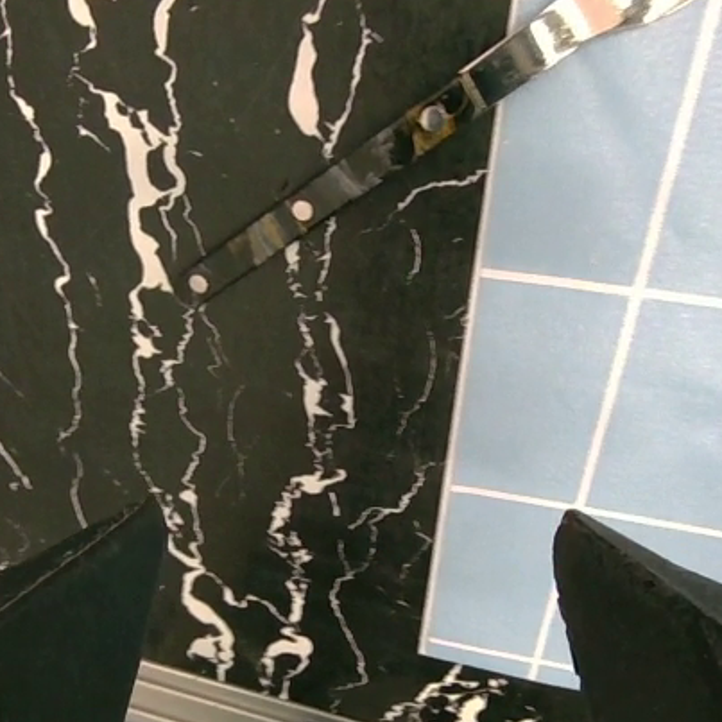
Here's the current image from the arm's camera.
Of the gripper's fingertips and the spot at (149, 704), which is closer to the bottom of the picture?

the spot at (149, 704)

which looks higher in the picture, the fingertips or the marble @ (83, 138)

the marble @ (83, 138)

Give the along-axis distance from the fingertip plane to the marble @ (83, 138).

12.9 centimeters

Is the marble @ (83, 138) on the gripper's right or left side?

left

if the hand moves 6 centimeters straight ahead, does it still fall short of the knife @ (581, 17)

yes

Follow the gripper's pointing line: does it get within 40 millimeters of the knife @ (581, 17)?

no

